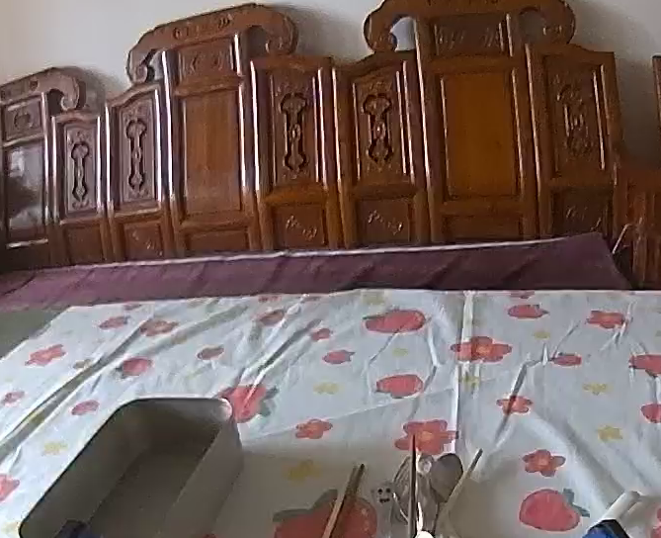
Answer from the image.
Next, the distance between the spot at <170, 482> and the spot at <641, 450>.
A) 0.42 m
B) 0.88 m

A

So how far away from us is the spot at <372, 537> in this picture?
A) 0.41 m
B) 0.61 m

A

Would you say the spot at <165, 155> lies more than 0.9 m from where the camera is?
A) Yes
B) No

A

I need to know if the spot at <475, 258> is closer than 0.7 m to the camera.
A) Yes
B) No

B

The spot at <641, 450>: less than 0.7 m from camera?
A) Yes
B) No

A

Which of the spot at <41, 135> and the spot at <350, 63> is at the front, depth-wise?
A) the spot at <350, 63>
B) the spot at <41, 135>

A

